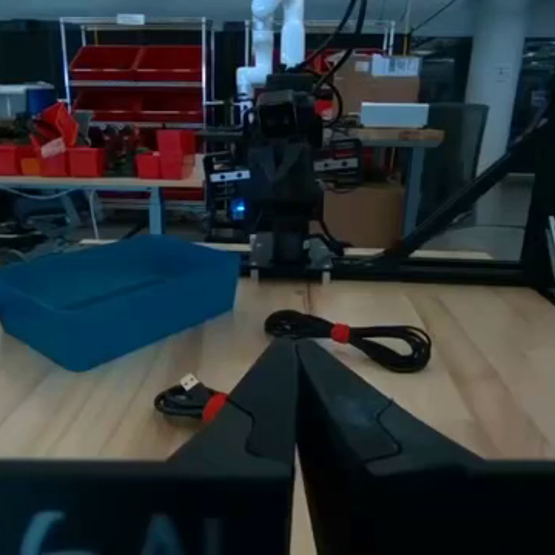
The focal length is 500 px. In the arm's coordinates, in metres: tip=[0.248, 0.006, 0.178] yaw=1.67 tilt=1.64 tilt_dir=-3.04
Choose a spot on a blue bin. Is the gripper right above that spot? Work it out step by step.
Blue bin: pixel (147, 293)
Where the gripper would land: below the picture
Offset right in the picture ≈ -0.124 m
Offset up in the picture ≈ 0.403 m
Picture right, in the arm's axes = (cos(yaw), sin(yaw)) = (cos(1.67), sin(1.67)) = (-0.099, 0.995)
Picture up, in the arm's axes = (-sin(yaw), cos(yaw)) = (-0.995, -0.099)
Move = offset right · picture right + offset up · picture up = -0.124 · (-0.099, 0.995) + 0.403 · (-0.995, -0.099) = (-0.389, -0.163) m
Goal = tip + move = (0.248, 0.006) + (-0.389, -0.163) = (-0.141, -0.157) m
Length of the move = √((-0.389)² + (-0.163)²) = 0.422 m
Lined up (within 0.02 m)? 0.422 ≥ 0.02, so no
